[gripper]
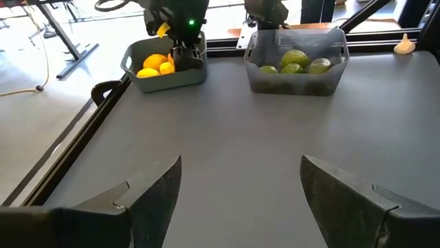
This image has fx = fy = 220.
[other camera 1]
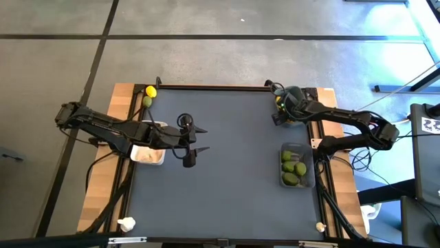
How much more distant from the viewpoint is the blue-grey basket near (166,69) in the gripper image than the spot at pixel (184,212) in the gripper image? 20.2 centimeters
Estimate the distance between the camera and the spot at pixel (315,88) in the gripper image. 44.2 centimeters
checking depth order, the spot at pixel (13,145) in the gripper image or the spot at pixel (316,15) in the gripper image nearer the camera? The spot at pixel (316,15) in the gripper image
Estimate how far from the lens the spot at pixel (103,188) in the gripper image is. 38.4 centimeters
